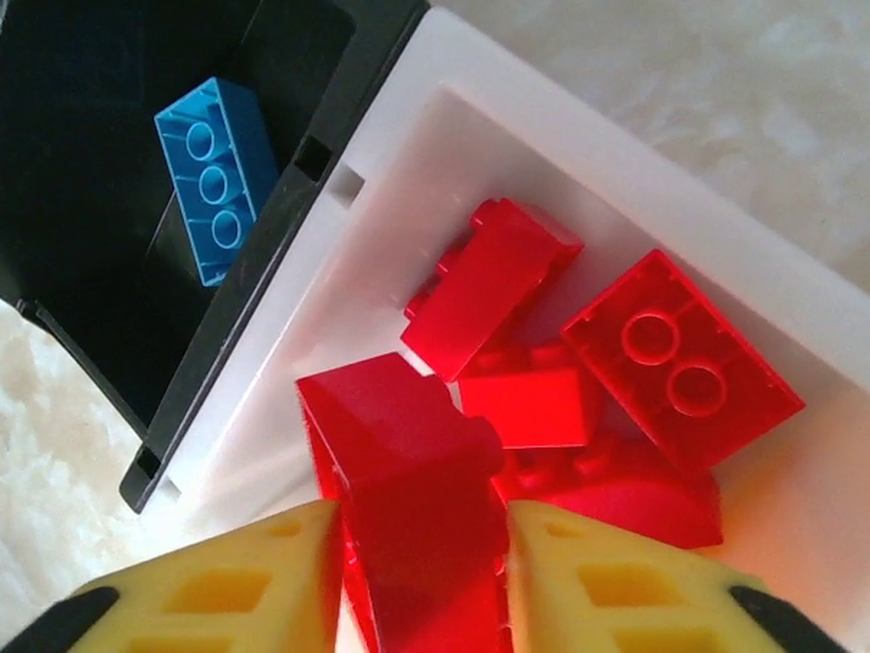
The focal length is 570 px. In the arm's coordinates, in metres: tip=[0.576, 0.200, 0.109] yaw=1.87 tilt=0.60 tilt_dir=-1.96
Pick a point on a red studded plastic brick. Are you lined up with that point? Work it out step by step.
Red studded plastic brick: pixel (394, 466)
Where the gripper would land, going straight down: (425, 527)
Error right in the image: about 0.001 m
Error up in the image: about 0.014 m
Image right, in the arm's axes = (cos(yaw), sin(yaw)) = (cos(1.87), sin(1.87)) = (-0.295, 0.956)
Image up, in the arm's axes = (-sin(yaw), cos(yaw)) = (-0.956, -0.295)
Move = error right * image right + error up * image up = 0.001 * (-0.295, 0.956) + 0.014 * (-0.956, -0.295) = (-0.014, -0.003) m
Goal = tip + move = (0.576, 0.200) + (-0.014, -0.003) = (0.562, 0.197) m
Length of the move = sqrt((-0.014)^2 + (-0.003)^2) = 0.014 m
Lined up (within 0.02 m)? 0.014 < 0.02, so yes
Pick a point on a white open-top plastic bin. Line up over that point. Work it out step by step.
White open-top plastic bin: pixel (537, 151)
Where the gripper would land, going straight down: (425, 527)
Error right in the image: about 0.015 m
Error up in the image: about 0.061 m
Image right, in the arm's axes = (cos(yaw), sin(yaw)) = (cos(1.87), sin(1.87)) = (-0.295, 0.956)
Image up, in the arm's axes = (-sin(yaw), cos(yaw)) = (-0.956, -0.295)
Move = error right * image right + error up * image up = 0.015 * (-0.295, 0.956) + 0.061 * (-0.956, -0.295) = (-0.063, -0.004) m
Goal = tip + move = (0.576, 0.200) + (-0.063, -0.004) = (0.513, 0.196) m
Length of the move = sqrt((-0.063)^2 + (-0.004)^2) = 0.063 m
Already lined up (within 0.02 m)? 0.063 >= 0.02, so no
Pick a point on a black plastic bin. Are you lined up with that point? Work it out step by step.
Black plastic bin: pixel (48, 151)
Where the gripper would land, going straight down: (425, 527)
Error right in the image: about -0.151 m
Error up in the image: about 0.080 m
Image right, in the arm's axes = (cos(yaw), sin(yaw)) = (cos(1.87), sin(1.87)) = (-0.295, 0.956)
Image up, in the arm's axes = (-sin(yaw), cos(yaw)) = (-0.956, -0.295)
Move = error right * image right + error up * image up = -0.151 * (-0.295, 0.956) + 0.080 * (-0.956, -0.295) = (-0.032, -0.168) m
Goal = tip + move = (0.576, 0.200) + (-0.032, -0.168) = (0.544, 0.032) m
Length of the move = sqrt((-0.032)^2 + (-0.168)^2) = 0.171 m
Lined up (within 0.02 m)? 0.171 >= 0.02, so no
